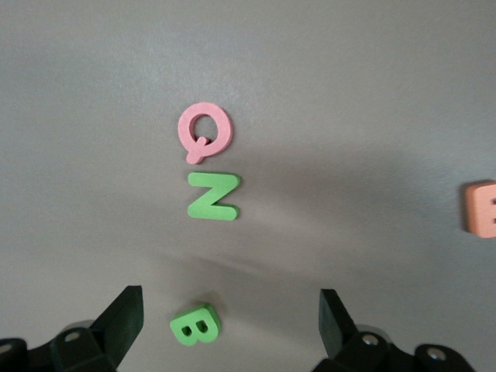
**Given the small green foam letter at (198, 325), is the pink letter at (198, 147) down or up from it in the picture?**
up

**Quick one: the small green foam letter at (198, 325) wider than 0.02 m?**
yep

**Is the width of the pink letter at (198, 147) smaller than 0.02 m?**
nope

